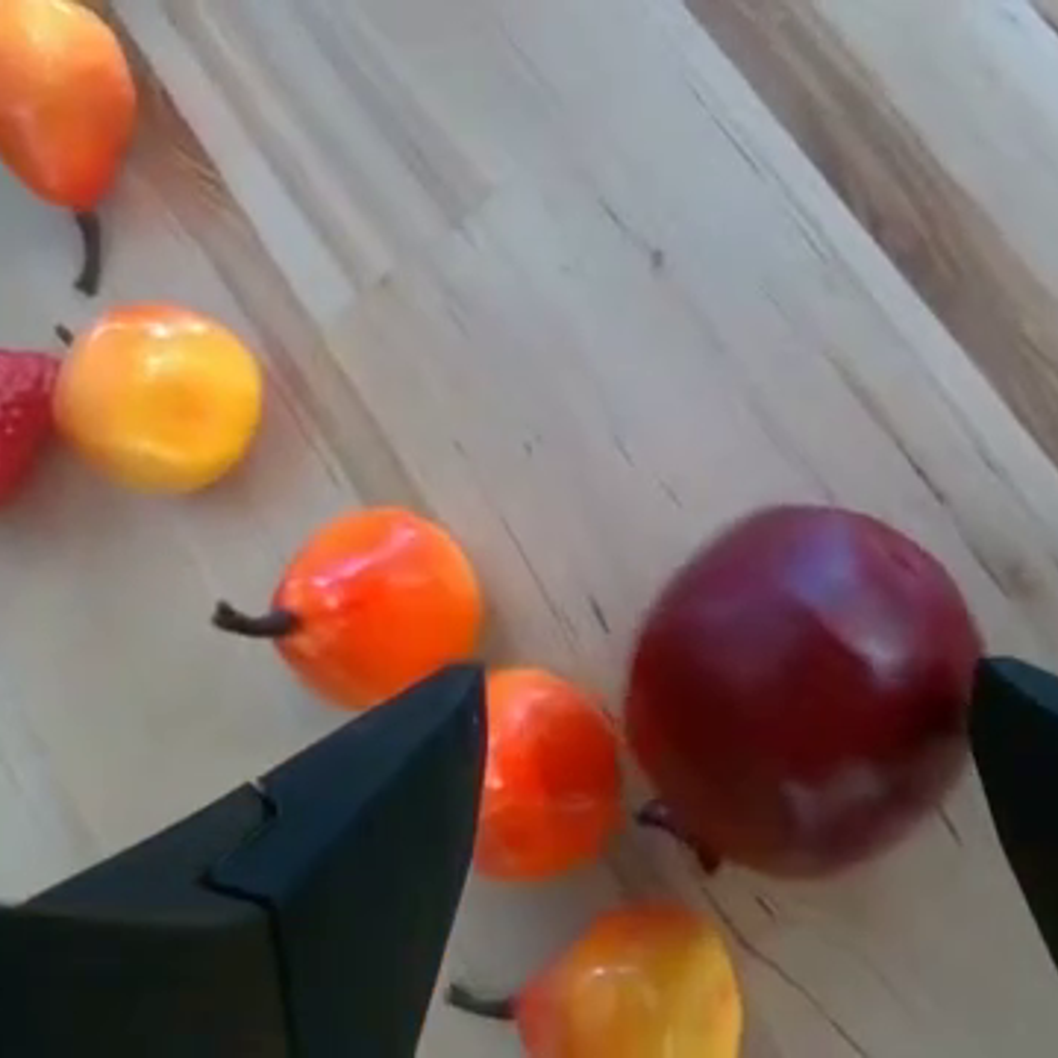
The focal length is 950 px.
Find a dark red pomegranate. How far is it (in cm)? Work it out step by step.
Position in the image: (803, 662)
Opposite edges: (775, 871), (827, 511)
Span in the image = sqrt((827 - 775)**2 + (871 - 511)**2) = 364 px
True span ~ 4.6 cm
Depth = focal length * true span / span in the image = 950 * 4.6 / 364 = 12.0 cm
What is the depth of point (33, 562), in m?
0.181
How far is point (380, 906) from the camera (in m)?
0.074
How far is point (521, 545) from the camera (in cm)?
16.4
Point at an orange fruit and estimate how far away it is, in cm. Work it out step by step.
Position in the image: (157, 383)
Opposite edges: (118, 480), (201, 314)
Span in the image = sqrt((201 - 118)**2 + (480 - 314)**2) = 186 px
True span ~ 3.1 cm
Depth = focal length * true span / span in the image = 950 * 3.1 / 186 = 15.8 cm
